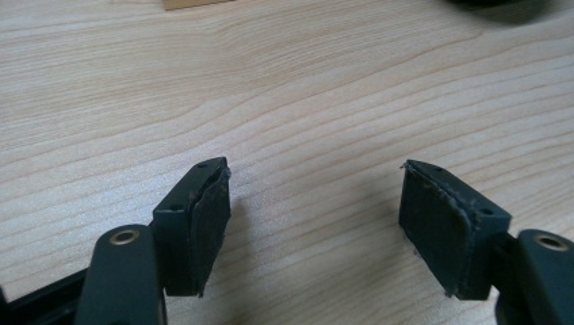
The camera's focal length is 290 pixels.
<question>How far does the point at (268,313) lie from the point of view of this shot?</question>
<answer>0.096 metres</answer>
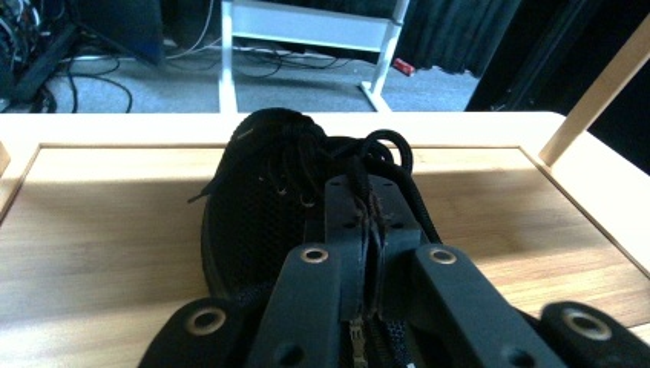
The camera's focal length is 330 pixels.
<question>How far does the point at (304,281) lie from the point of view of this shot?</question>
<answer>0.064 metres</answer>
